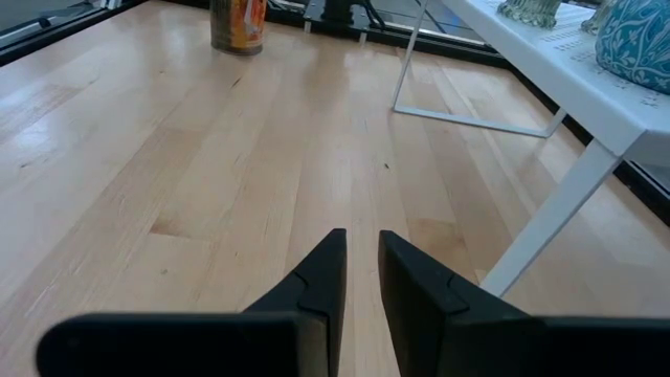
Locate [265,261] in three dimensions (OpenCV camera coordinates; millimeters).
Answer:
(-46, 50, 230)

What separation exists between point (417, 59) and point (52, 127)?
0.548 metres

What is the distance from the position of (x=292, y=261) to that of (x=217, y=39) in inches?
15.58

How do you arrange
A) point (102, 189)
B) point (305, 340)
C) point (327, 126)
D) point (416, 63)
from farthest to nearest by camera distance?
point (416, 63), point (327, 126), point (102, 189), point (305, 340)

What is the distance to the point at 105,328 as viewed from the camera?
1.34 inches

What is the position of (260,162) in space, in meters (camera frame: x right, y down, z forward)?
(-0.067, -0.023, 0.310)

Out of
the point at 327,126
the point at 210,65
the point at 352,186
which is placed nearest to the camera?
the point at 352,186

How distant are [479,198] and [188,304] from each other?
0.269m

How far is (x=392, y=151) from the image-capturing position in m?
0.367

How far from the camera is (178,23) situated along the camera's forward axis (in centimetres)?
54.5

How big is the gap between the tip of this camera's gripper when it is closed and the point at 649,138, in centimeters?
9.8

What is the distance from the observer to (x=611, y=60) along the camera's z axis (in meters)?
0.150

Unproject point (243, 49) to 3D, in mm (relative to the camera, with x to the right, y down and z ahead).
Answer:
(-131, -199, 490)

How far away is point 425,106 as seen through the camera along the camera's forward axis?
0.472 metres

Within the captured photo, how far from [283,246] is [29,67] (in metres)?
0.362

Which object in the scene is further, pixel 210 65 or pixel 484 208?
pixel 210 65

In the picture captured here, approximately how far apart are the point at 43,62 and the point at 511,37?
0.469 metres

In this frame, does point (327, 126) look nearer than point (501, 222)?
No

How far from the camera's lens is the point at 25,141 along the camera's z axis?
0.275 m

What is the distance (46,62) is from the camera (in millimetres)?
379

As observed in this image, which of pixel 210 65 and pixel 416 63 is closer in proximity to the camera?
pixel 210 65

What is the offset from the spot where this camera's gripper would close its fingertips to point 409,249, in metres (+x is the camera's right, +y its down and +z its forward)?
(0.009, -0.002, -0.020)

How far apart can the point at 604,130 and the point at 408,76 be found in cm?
45.4

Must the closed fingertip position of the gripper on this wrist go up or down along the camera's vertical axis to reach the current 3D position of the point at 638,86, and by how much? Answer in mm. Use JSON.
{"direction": "up", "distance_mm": 62}

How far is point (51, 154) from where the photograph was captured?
0.883 ft

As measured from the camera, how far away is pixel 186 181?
274 mm

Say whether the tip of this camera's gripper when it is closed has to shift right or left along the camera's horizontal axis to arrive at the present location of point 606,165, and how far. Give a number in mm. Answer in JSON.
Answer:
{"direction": "right", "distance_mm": 86}
